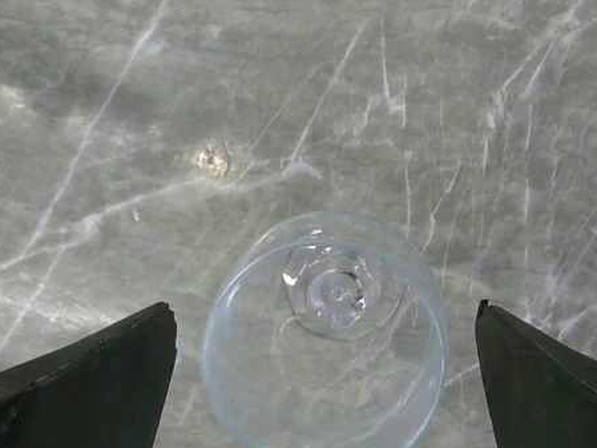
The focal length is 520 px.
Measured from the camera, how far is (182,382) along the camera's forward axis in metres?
0.34

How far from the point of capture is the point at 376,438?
0.33 metres

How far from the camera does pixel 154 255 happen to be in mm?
340

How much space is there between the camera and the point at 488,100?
12.29 inches

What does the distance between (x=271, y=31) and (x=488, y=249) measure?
188mm

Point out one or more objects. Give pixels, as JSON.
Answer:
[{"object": "wine glass", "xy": [325, 375]}]

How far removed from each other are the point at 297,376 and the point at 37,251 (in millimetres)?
185

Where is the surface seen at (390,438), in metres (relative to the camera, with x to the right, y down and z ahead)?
(0.059, 0.137, 0.325)

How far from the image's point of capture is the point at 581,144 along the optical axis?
306mm

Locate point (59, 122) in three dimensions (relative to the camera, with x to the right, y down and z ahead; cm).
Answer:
(-15.0, -6.3, 34.5)

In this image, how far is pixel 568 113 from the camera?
1.006ft

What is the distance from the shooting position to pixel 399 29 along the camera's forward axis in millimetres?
318

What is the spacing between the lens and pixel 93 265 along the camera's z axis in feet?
1.13

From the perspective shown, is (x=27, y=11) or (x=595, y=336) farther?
(x=27, y=11)

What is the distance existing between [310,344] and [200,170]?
0.13 m

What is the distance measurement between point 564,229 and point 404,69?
0.14m

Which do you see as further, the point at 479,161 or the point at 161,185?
the point at 161,185
